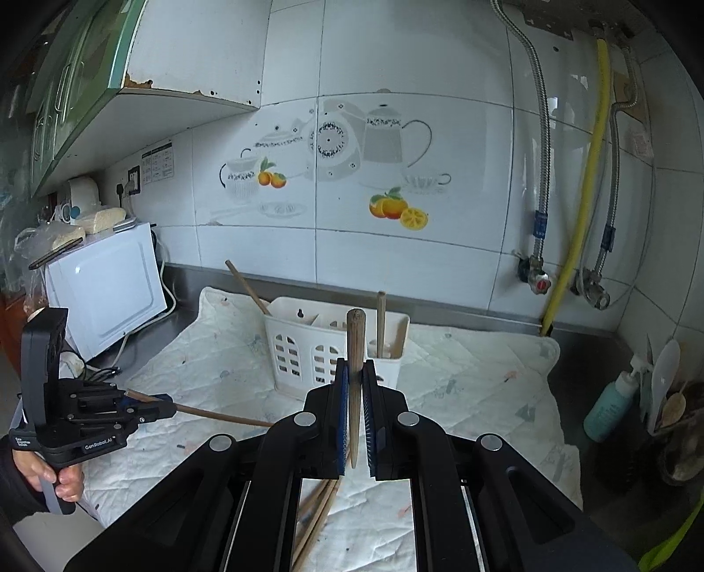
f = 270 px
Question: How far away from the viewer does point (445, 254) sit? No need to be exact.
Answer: The distance between the lens and point (445, 254) is 0.44 m.

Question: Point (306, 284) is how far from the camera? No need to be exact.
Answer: The range from the camera to point (306, 284) is 0.53 m.

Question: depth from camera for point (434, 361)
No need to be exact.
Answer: The distance between the camera and point (434, 361) comes out to 0.48 m.

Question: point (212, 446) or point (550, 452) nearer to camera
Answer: In the comparison between point (212, 446) and point (550, 452), the closer to the camera is point (212, 446).

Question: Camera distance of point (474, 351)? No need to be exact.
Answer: The range from the camera to point (474, 351) is 0.45 m.

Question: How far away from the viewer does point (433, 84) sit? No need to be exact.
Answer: The estimated depth of point (433, 84) from the camera is 0.32 m.

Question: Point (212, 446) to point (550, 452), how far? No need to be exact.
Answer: A straight line from point (212, 446) to point (550, 452) would be 0.43 m long.

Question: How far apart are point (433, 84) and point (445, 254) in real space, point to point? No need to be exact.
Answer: In the real scene, point (433, 84) and point (445, 254) are separated by 0.29 m, point to point.

